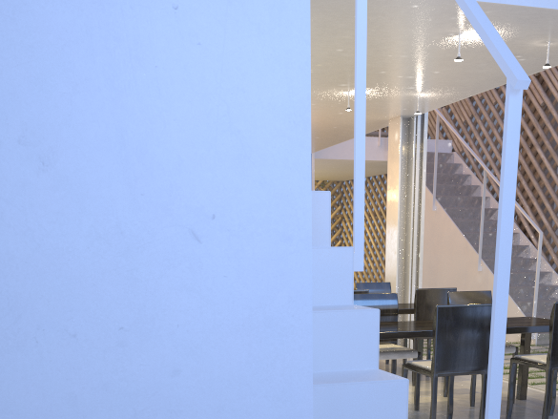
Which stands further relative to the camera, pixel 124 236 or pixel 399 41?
pixel 399 41

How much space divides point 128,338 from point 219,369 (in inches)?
1.8

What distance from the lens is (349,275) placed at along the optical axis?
1343 mm

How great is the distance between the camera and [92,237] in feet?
1.22

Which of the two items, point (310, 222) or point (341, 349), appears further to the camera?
point (341, 349)

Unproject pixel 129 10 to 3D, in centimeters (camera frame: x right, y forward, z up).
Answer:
(-6, 38, 8)

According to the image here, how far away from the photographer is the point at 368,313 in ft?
4.04

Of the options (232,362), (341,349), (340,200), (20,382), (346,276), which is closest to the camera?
(20,382)

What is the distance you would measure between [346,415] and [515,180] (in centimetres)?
38

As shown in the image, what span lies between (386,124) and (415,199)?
0.51 metres

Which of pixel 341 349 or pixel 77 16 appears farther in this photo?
pixel 341 349

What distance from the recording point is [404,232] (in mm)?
4571

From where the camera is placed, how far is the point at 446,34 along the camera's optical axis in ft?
9.57

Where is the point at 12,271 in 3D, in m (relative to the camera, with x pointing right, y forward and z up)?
(-0.12, 0.36, -0.03)

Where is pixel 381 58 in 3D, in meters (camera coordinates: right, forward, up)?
(0.37, 3.25, 0.50)

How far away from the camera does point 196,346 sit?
1.25 feet

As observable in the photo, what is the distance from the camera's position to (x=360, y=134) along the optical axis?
138 cm

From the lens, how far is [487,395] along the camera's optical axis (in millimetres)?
930

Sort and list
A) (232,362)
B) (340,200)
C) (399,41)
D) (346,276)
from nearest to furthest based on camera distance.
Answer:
(232,362), (346,276), (399,41), (340,200)

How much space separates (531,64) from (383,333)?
133 centimetres

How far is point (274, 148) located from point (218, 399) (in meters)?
0.12

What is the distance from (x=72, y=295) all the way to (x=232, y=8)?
0.14 meters

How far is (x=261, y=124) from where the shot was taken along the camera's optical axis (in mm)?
396
